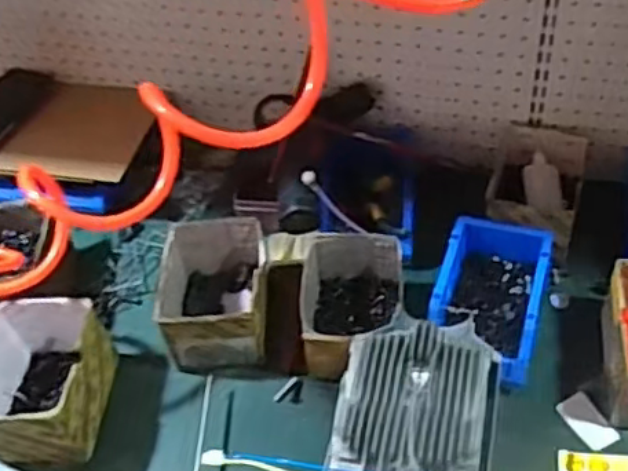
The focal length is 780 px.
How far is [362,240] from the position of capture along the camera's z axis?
90.8cm

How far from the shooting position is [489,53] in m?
0.92

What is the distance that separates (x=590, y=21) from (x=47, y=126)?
712 millimetres

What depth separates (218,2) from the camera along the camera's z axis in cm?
98.2

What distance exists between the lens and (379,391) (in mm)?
656

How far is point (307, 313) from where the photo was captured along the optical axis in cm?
88.1

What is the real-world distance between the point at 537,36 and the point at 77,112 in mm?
619

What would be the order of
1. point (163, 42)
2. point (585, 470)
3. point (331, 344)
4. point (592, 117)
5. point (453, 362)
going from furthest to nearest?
point (163, 42)
point (592, 117)
point (331, 344)
point (585, 470)
point (453, 362)

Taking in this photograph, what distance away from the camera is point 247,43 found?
1.02m

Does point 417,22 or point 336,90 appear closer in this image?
point 417,22

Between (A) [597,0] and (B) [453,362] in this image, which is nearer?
(B) [453,362]

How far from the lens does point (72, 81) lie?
3.763ft

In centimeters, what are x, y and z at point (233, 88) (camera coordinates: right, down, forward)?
(-11.0, -20.1, 108.7)

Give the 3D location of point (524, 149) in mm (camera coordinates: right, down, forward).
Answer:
(272, -112, 993)

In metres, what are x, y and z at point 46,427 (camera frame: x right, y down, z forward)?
(-0.260, 0.188, 0.788)

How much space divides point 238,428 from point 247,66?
47.6cm

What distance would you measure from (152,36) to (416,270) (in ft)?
1.54

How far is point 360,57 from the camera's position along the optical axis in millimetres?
969

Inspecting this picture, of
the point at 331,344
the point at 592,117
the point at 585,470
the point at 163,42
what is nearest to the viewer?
the point at 585,470

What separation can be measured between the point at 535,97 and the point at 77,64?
0.63 metres

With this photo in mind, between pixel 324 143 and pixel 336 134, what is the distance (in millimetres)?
21

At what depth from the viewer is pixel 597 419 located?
81.2 cm
